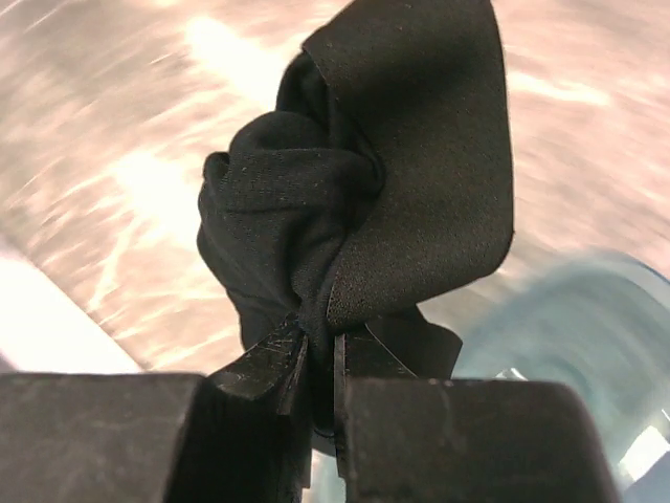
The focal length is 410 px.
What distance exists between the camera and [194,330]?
0.435 metres

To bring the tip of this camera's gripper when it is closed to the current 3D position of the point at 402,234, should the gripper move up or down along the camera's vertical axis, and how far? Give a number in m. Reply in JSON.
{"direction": "up", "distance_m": 0.023}

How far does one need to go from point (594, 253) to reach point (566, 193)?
0.214 ft

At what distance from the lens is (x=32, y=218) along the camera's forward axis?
1.450 ft

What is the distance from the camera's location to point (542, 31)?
15.67 inches

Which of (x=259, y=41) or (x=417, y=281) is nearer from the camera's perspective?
(x=417, y=281)

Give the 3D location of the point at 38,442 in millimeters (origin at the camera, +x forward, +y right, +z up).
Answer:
(31, -23, -15)

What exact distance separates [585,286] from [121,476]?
0.458 m

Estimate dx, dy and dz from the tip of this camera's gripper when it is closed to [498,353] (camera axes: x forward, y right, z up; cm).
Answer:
(26.6, 16.3, -8.7)

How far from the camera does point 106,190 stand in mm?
435

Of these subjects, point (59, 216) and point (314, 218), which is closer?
point (314, 218)

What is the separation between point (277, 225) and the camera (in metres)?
0.112

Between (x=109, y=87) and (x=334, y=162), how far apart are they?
426 mm

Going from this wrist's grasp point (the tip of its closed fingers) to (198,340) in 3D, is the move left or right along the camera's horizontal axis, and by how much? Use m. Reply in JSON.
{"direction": "left", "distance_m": 0.148}

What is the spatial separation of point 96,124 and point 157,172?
0.084 meters

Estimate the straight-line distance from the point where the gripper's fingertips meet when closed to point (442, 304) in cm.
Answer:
29.0

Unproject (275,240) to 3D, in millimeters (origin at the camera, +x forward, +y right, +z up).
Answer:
(112, -18, 2)

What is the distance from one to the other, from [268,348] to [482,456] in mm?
69

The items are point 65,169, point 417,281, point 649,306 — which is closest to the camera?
point 417,281

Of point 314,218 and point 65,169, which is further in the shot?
point 65,169

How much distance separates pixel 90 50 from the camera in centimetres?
42.9

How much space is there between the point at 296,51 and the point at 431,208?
14.23 inches

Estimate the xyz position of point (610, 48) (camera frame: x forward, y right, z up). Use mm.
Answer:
(395, 260, 194)

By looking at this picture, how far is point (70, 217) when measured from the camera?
0.439 metres

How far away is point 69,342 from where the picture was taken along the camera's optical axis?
0.445 m

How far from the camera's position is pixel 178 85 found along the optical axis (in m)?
0.425

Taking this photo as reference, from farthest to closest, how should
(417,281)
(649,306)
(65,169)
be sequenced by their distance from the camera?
1. (65,169)
2. (649,306)
3. (417,281)
